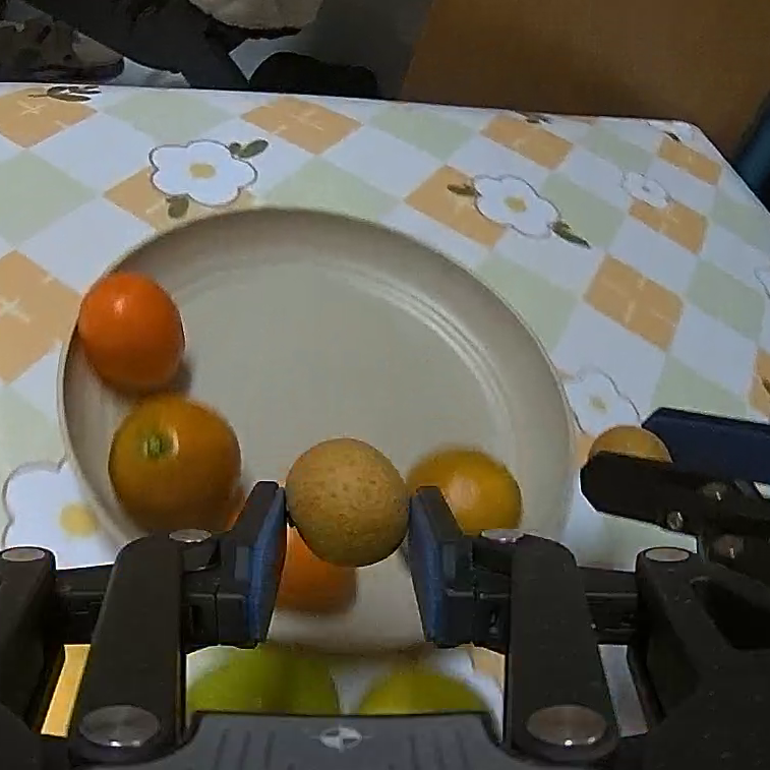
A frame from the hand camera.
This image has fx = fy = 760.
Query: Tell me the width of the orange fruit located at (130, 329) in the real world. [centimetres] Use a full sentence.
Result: Width-wise, the orange fruit located at (130, 329) comes in at 3.8 cm.
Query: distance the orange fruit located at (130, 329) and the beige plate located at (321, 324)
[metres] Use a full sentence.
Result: distance from the orange fruit located at (130, 329) to the beige plate located at (321, 324) is roughly 0.094 m
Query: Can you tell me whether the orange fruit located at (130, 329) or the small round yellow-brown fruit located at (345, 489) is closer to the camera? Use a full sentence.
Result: Of the two, the orange fruit located at (130, 329) and the small round yellow-brown fruit located at (345, 489), the one nearest the camera is the small round yellow-brown fruit.
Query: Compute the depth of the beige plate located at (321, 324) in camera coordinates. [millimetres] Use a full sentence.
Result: The depth of the beige plate located at (321, 324) is 325 mm.
